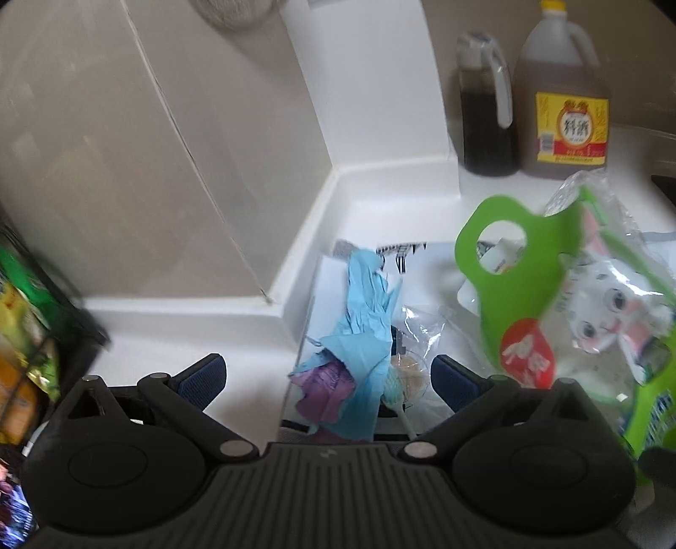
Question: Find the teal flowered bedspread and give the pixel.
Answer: Teal flowered bedspread not found

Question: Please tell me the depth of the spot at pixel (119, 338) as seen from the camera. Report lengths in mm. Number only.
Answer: 318

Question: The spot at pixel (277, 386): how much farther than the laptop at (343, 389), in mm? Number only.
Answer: Not found

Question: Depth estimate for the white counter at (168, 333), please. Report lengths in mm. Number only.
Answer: 274

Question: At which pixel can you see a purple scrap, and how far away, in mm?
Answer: (323, 392), 179 millimeters

